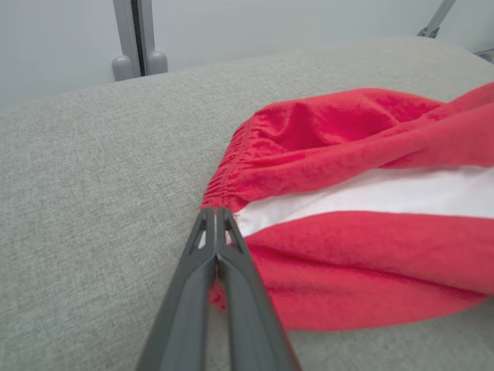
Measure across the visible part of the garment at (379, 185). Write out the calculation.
Physical size ~ 12.0 cm
Edges: (372, 88), (389, 324)
Size in pixels = sqrt((389 - 372)**2 + (324 - 88)**2) = 237 px
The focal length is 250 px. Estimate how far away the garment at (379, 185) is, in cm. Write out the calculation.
Distance from the camera = focal length * physical size / size in pixels = 250 * 12.0 / 237 = 12.7 cm
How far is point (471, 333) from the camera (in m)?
0.120
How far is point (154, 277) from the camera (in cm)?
11.8
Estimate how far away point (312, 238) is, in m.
0.107
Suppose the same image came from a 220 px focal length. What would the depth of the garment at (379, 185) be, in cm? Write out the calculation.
Distance from the camera = focal length * physical size / size in pixels = 220 * 12.0 / 237 = 11.1 cm
